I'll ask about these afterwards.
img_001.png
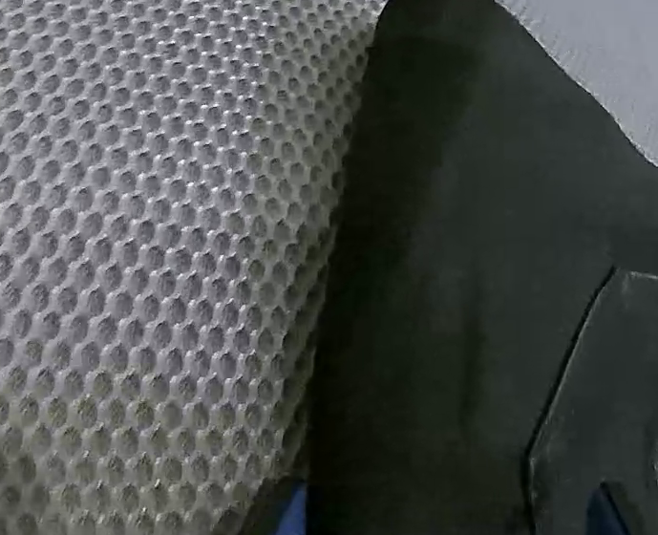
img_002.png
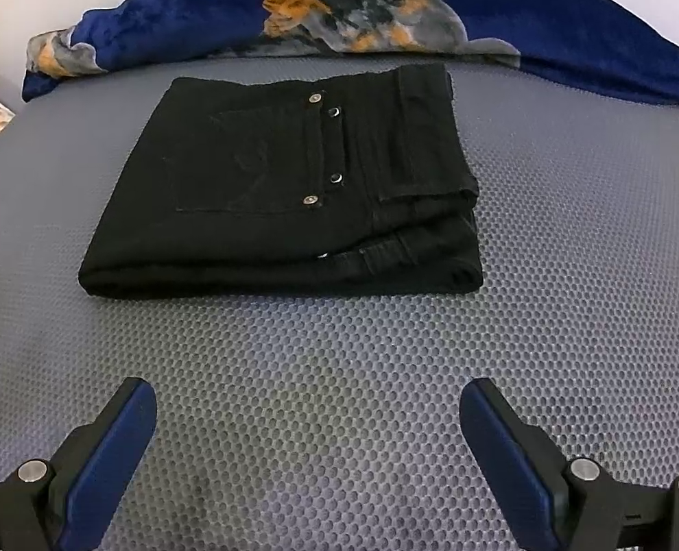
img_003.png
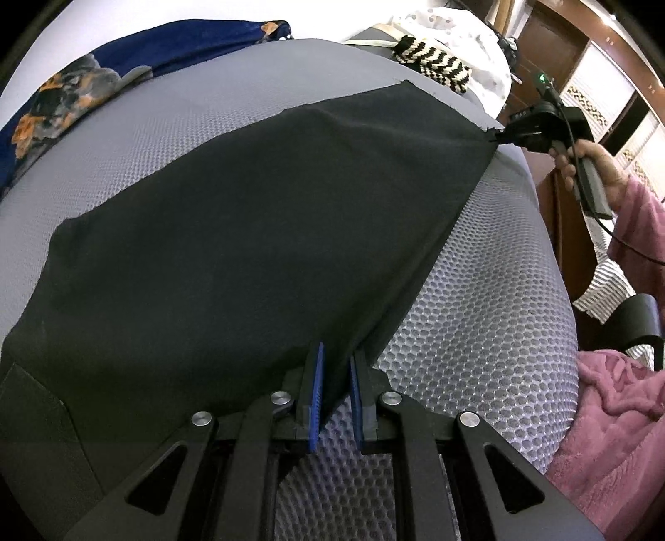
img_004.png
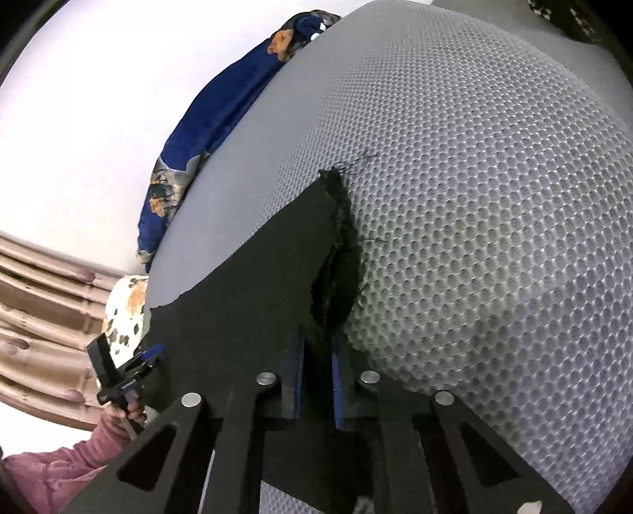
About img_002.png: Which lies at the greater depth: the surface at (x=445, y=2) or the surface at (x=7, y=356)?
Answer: surface at (x=445, y=2)
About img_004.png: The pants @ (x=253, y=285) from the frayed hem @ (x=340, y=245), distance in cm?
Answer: 8.6
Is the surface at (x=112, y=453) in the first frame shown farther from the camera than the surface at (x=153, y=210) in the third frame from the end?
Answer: Nope.
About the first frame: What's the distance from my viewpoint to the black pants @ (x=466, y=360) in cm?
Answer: 12.1
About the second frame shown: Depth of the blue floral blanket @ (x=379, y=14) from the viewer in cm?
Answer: 39.1
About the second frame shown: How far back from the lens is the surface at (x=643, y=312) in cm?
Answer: 22.7
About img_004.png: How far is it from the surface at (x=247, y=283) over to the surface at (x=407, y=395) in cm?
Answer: 15.0
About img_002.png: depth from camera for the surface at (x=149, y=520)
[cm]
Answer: 17.4
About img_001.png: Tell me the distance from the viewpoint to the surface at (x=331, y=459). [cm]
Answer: 11.4
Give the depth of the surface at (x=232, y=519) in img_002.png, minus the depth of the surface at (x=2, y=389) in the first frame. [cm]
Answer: 7.8
